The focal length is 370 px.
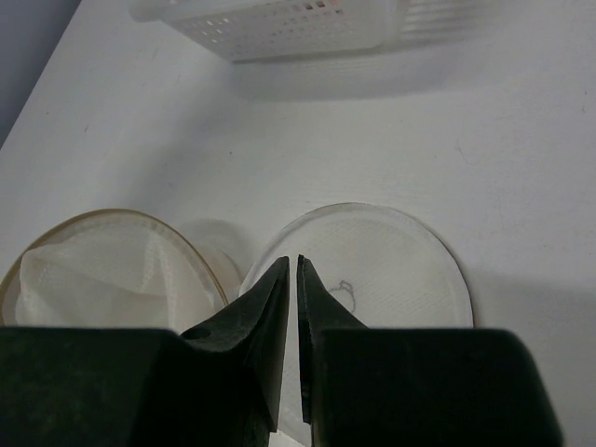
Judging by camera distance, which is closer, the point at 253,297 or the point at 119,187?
the point at 253,297

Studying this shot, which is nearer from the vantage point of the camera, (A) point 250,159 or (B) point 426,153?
(B) point 426,153

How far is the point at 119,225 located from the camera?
0.943ft

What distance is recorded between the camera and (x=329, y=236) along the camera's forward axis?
11.24 inches

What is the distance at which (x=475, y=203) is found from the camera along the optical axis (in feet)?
0.817

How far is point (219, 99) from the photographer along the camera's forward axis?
406 millimetres

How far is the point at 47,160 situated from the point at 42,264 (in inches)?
13.06

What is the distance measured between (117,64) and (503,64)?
511mm

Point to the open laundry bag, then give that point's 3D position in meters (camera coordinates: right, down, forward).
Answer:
(93, 272), at (-0.169, 0.040, 0.290)

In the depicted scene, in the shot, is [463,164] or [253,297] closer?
[253,297]

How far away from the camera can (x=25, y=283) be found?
0.855 feet

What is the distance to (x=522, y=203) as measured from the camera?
0.236 m

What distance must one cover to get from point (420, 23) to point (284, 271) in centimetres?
29.6

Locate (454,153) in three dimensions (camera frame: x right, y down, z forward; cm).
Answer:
(11.0, -5.0, 26.8)

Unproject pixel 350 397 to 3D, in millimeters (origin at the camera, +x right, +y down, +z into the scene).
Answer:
(4, 15, 30)

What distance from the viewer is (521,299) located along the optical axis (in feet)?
0.714

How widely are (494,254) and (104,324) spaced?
0.949 feet

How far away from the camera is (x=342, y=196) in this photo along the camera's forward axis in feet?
0.973
